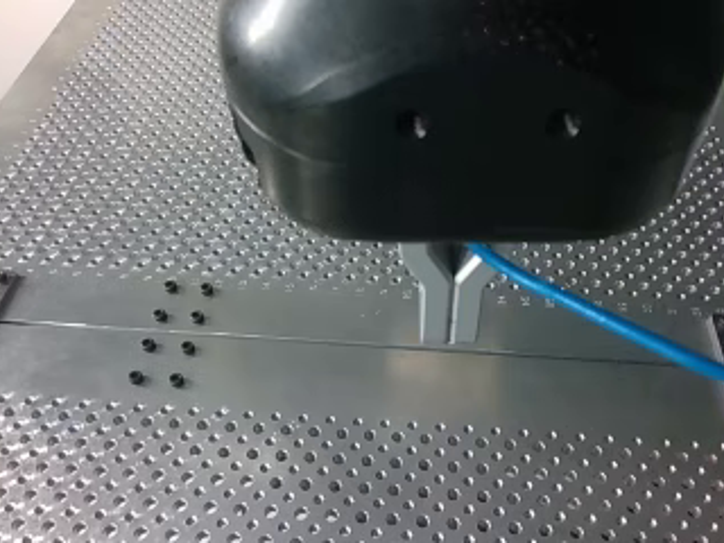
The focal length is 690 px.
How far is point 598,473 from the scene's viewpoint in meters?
0.463

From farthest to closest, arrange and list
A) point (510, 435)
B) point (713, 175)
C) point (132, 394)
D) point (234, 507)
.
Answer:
1. point (713, 175)
2. point (132, 394)
3. point (510, 435)
4. point (234, 507)

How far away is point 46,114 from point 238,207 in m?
0.262

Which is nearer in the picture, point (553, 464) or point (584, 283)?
point (553, 464)

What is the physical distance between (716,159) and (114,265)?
23.14 inches

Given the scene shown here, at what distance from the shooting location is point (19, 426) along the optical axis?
0.502m

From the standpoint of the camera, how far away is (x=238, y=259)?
607 mm

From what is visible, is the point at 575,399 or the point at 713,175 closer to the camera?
the point at 575,399

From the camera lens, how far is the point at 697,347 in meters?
0.533

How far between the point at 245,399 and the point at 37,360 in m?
0.165

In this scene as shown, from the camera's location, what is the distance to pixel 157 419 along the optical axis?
501 millimetres

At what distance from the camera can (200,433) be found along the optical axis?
1.615 feet

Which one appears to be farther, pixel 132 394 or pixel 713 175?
pixel 713 175

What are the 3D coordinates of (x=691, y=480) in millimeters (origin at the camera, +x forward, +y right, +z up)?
(457, 225, -143)

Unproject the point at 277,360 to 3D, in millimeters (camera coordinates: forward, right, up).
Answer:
(533, -65, -69)

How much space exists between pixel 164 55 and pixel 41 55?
5.52 inches

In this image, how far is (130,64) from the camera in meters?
0.817

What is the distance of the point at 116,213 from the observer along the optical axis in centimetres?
64.9

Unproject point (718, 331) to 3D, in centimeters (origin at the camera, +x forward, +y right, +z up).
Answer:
(53.8, 28.6, -4.8)

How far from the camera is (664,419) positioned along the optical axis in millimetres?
490

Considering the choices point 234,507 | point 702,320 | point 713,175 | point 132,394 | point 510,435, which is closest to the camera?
point 234,507

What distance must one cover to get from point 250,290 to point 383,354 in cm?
13.0

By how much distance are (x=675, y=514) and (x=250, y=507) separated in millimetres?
281
